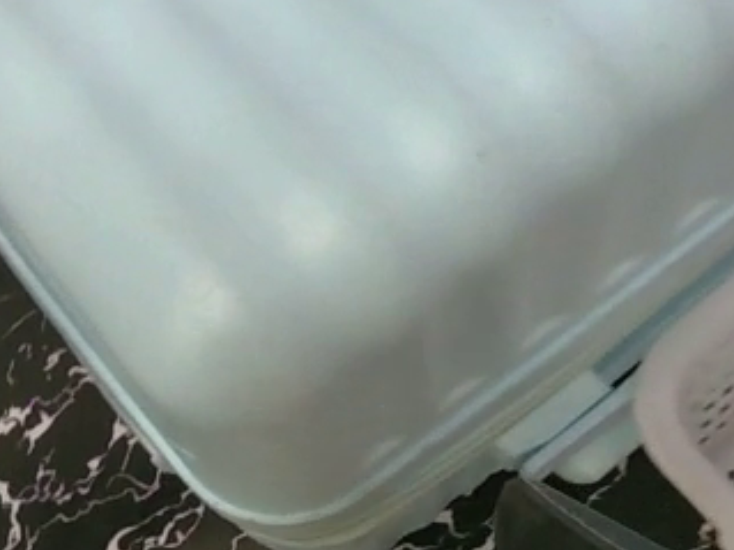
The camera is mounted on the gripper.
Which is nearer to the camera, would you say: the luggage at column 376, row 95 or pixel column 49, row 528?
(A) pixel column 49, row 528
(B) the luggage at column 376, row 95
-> B
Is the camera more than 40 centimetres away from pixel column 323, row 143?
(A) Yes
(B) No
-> B
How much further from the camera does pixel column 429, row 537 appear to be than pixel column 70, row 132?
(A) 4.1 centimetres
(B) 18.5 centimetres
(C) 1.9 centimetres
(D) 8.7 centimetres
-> B
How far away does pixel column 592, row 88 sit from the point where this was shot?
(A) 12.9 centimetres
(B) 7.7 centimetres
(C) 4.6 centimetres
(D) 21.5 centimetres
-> D
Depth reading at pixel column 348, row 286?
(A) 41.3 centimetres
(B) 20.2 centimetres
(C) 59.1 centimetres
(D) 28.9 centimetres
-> B
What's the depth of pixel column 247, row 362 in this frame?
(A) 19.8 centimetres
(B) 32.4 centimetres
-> A
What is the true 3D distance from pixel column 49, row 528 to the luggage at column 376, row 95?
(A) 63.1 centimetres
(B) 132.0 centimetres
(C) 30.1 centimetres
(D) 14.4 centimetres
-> C
